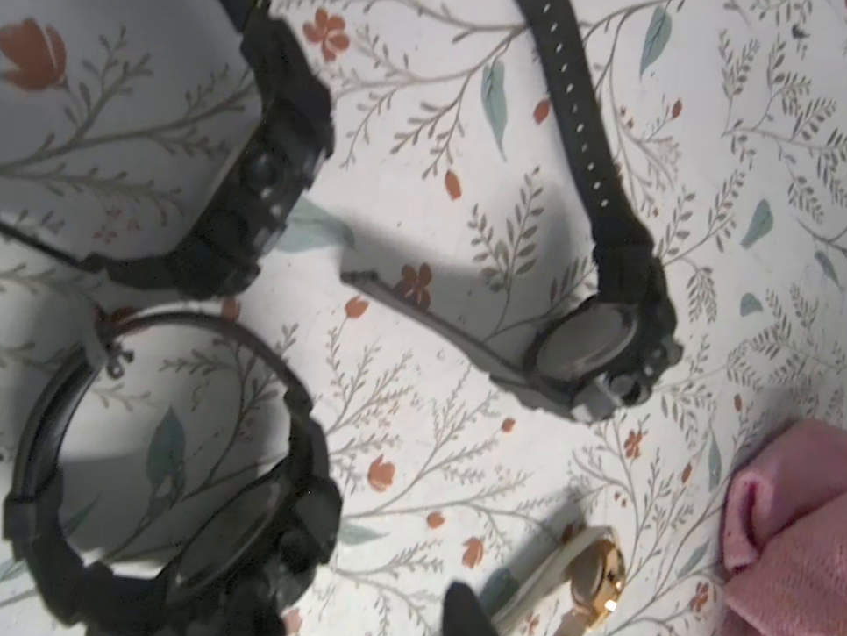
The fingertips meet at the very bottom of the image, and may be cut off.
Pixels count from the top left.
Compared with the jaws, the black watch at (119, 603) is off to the left.
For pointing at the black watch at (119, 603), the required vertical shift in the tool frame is down.
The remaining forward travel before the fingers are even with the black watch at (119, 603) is 0.027 m.
